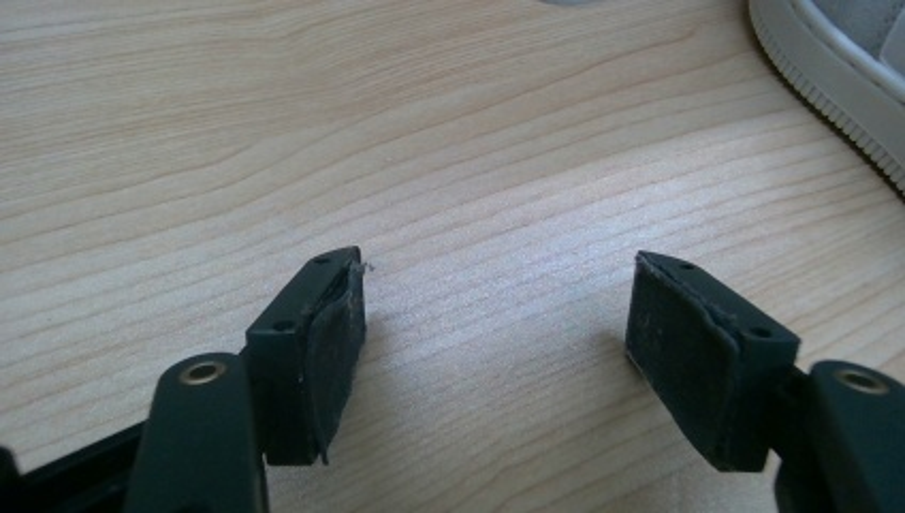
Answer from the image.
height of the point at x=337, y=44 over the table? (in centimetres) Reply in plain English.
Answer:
Its height is 0.0 cm.
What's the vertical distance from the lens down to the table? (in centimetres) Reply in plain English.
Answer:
It's 10.2 cm up.
